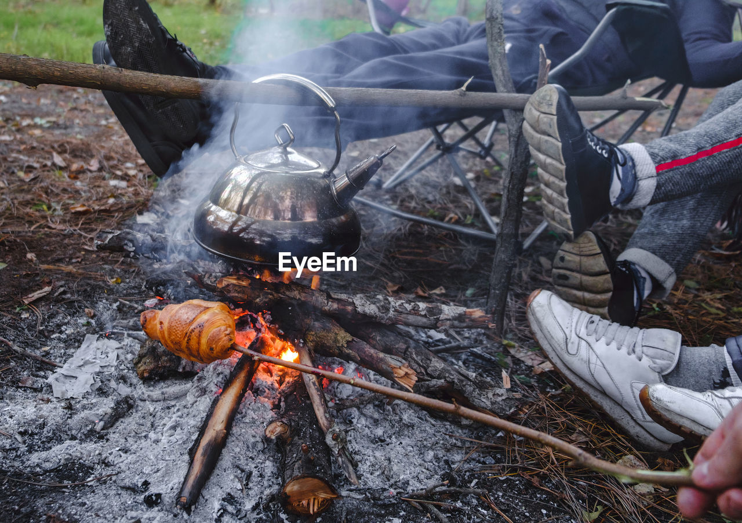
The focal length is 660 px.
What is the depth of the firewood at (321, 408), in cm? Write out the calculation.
Edges: (295, 344), (356, 485)
Actual size ≈ 17.4 cm
Size in pixels = √((356 - 295)² + (485 - 344)²) = 154 px
Distance from the camera = focal length × actual size / size in pixels = 660 × 17.4 / 154 = 74.6 cm
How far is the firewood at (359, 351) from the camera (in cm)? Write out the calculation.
Edges: (304, 331), (417, 378)
Actual size ≈ 15.5 cm
Size in pixels = √((417 - 304)² + (378 - 331)²) = 122 px
Distance from the camera = focal length × actual size / size in pixels = 660 × 15.5 / 122 = 83.9 cm
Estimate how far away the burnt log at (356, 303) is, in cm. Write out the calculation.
Edges: (197, 284), (491, 325)
Actual size ≈ 38.2 cm
Size in pixels = √((491 - 197)² + (325 - 284)²) = 297 px
Distance from the camera = focal length × actual size / size in pixels = 660 × 38.2 / 297 = 84.9 cm
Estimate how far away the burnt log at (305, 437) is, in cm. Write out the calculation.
Edges: (282, 385), (318, 513)
Actual size ≈ 14.7 cm
Size in pixels = √((318 - 282)² + (513 - 385)²) = 133 px
Distance from the camera = focal length × actual size / size in pixels = 660 × 14.7 / 133 = 72.9 cm
